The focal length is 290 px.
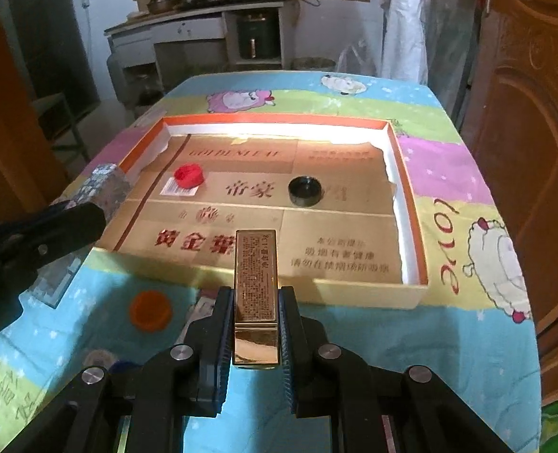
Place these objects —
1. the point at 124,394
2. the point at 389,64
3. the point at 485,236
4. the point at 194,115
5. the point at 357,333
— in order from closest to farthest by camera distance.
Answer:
the point at 124,394 → the point at 357,333 → the point at 485,236 → the point at 194,115 → the point at 389,64

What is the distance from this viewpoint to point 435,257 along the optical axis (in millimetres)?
226

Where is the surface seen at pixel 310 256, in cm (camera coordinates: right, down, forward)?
(2.5, 2.4, 23.2)

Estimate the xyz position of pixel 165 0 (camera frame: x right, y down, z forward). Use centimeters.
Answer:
(-65.9, -137.2, 129.3)

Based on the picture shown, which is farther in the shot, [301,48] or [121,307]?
[301,48]

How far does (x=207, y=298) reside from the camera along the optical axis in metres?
0.204

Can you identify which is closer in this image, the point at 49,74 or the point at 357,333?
the point at 357,333

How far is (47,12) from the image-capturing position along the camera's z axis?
4.569ft

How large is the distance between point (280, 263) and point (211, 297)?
2.34 inches

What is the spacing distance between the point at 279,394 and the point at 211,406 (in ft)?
0.372

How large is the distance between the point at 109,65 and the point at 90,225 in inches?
92.86

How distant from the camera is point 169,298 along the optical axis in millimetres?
210

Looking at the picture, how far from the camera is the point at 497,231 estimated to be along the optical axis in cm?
24.1

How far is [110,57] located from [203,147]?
2.120 m

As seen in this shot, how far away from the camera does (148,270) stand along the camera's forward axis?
0.211 m

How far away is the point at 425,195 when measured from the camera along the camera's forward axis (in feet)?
0.918

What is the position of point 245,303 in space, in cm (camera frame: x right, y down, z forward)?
(-1.3, 3.0, 11.3)

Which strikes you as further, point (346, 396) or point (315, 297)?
point (315, 297)

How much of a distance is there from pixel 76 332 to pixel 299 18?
204.4 centimetres

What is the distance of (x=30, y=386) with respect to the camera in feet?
0.481

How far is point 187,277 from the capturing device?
20.5 cm

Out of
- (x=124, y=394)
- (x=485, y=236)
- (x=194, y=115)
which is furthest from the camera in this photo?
(x=194, y=115)

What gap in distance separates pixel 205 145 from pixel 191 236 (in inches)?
6.00
